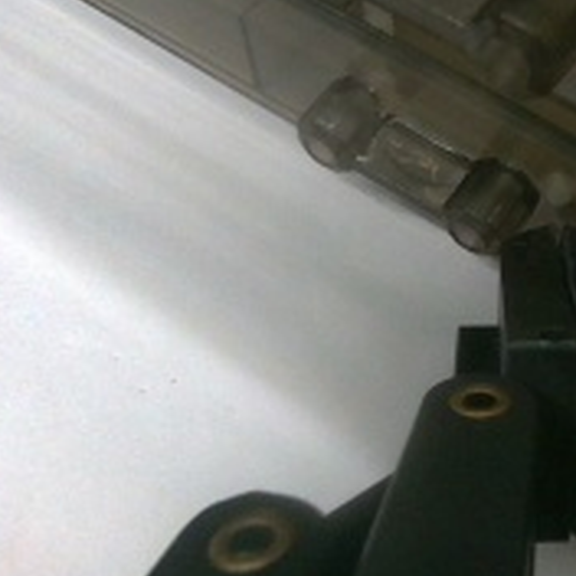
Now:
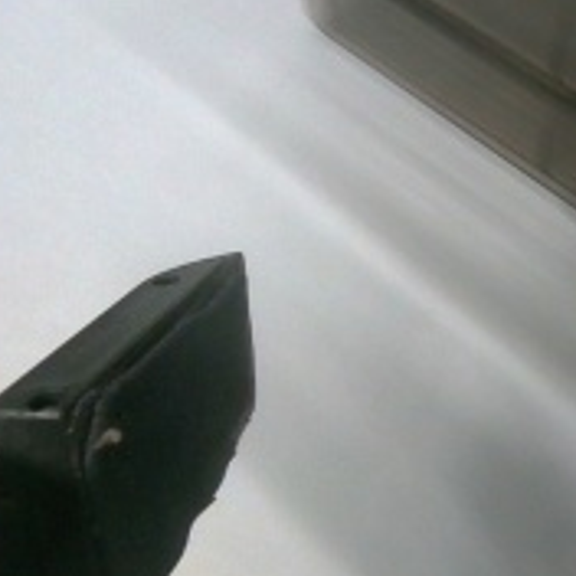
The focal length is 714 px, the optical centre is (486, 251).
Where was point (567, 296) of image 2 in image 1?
[304, 260]
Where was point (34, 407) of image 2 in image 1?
on the gripper
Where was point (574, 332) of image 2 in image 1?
[313, 311]
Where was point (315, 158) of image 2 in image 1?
out of view
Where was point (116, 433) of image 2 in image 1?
on the gripper
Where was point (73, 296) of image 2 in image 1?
out of view
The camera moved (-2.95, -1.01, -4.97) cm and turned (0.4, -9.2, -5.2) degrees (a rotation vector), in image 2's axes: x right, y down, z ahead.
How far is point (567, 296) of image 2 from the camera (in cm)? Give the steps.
Match in image 1: (304, 260)
Lens distortion: small
Without the rotation = (304, 260) rotated by (-0.4, 9.2, 5.2) degrees = (422, 254)
Parallax in x = 422 − 567 = -145 px
Pixels from centre = 422 − 486 = -64 px
Depth = (focal length × move right − pixels from centre × move ahead) ÷ parallax = (714 × (-2.95) − (-64) × (-4.97)) ÷ (-145) = (-2106.3 − 318.08) ÷ (-145) = -2424.38 ÷ (-145) = 16.7 cm
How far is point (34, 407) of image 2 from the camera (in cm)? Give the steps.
Match in image 1: it moves with the camera, so can't triangulate
Depth ≈ 6.0 cm
